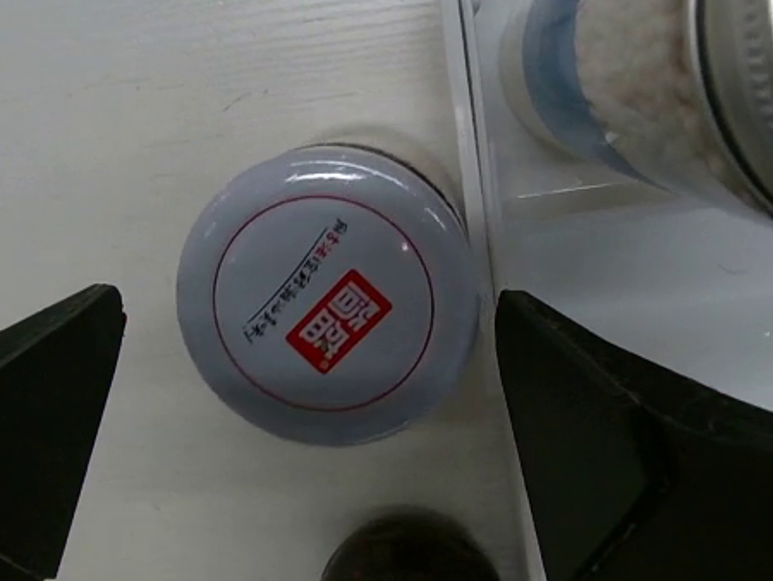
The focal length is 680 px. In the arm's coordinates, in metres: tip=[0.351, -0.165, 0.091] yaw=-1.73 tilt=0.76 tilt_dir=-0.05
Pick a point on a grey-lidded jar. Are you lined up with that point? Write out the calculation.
Grey-lidded jar: at (703, 54)
Going straight down, the gripper lands at: (304, 304)
Gap right in the picture ~ 0.050 m
Gap up in the picture ~ 0.044 m
Picture right, in the arm's axes = (cos(yaw), sin(yaw)) = (cos(-1.73), sin(-1.73)) = (-0.159, -0.987)
Picture up, in the arm's axes = (-sin(yaw), cos(yaw)) = (0.987, -0.159)
Move = gap right * picture right + gap up * picture up = 0.050 * (-0.159, -0.987) + 0.044 * (0.987, -0.159) = (0.035, -0.056) m
New position = tip + move = (0.351, -0.165) + (0.035, -0.056) = (0.386, -0.221) m
Distance to move = sqrt(0.035**2 + (-0.056)**2) = 0.066 m
Lined up (within 0.02 m)? 0.066 >= 0.02, so no
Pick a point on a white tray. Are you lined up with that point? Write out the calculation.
White tray: at (717, 298)
Going straight down, the gripper lands at: (304, 304)
Gap right in the picture ~ 0.120 m
Gap up in the picture ~ -0.013 m
Picture right, in the arm's axes = (cos(yaw), sin(yaw)) = (cos(-1.73), sin(-1.73)) = (-0.159, -0.987)
Picture up, in the arm's axes = (-sin(yaw), cos(yaw)) = (0.987, -0.159)
Move = gap right * picture right + gap up * picture up = 0.120 * (-0.159, -0.987) + (-0.013) * (0.987, -0.159) = (-0.032, -0.116) m
New position = tip + move = (0.351, -0.165) + (-0.032, -0.116) = (0.319, -0.281) m
Distance to move = sqrt((-0.032)**2 + (-0.116)**2) = 0.120 m
Lined up (within 0.02 m)? 0.120 >= 0.02, so no
